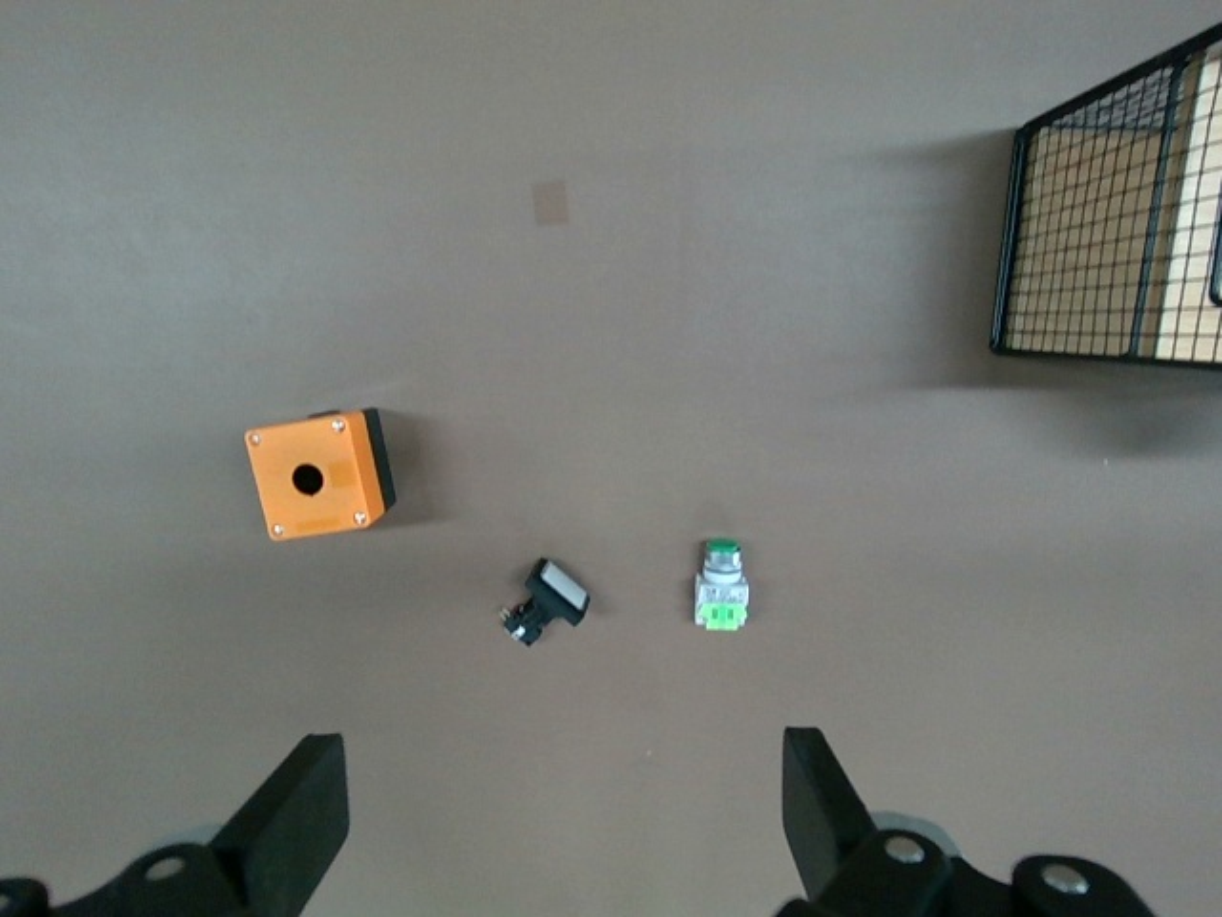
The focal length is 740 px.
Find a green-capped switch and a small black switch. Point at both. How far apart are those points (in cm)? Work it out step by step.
Green-capped switch: at (720, 587), depth ~ 55.0 cm
Small black switch: at (543, 602), depth ~ 54.2 cm
Offset in the image plane ~ 13.1 cm
Depth offset = 55.0 - 54.2 = 0.8 cm
Straight-line distance = sqrt(offset in the image plane**2 + depth offset**2) = sqrt(13.1**2 + 0.8**2) = 13.1 cm
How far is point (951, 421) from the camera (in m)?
0.551
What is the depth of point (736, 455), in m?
0.557
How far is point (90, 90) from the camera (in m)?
0.510
